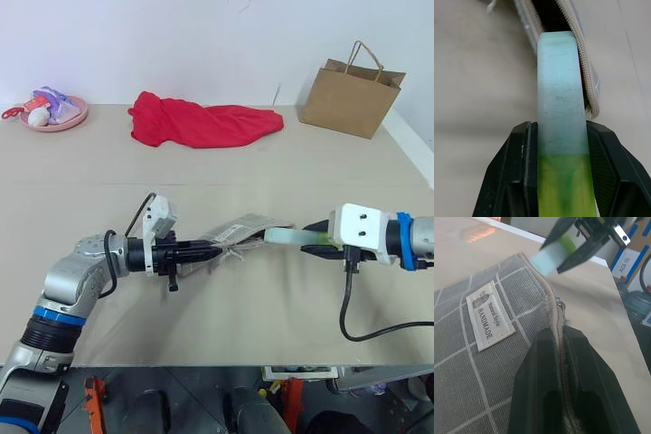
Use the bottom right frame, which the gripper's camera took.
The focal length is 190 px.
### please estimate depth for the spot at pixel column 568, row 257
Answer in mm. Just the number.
218

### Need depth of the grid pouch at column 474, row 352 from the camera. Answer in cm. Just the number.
11.8

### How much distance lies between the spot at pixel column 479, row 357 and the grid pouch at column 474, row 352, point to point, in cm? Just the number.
0.6

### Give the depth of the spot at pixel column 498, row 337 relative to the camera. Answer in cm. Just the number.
11.8

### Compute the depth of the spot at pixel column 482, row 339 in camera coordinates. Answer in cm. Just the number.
12.2

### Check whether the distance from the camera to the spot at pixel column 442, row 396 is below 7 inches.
Yes

